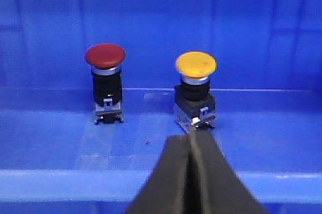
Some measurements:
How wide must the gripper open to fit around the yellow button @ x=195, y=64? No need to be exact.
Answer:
4 cm.
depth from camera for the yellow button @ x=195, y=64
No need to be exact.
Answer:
39 cm.
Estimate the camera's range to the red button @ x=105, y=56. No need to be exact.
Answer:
41 cm.
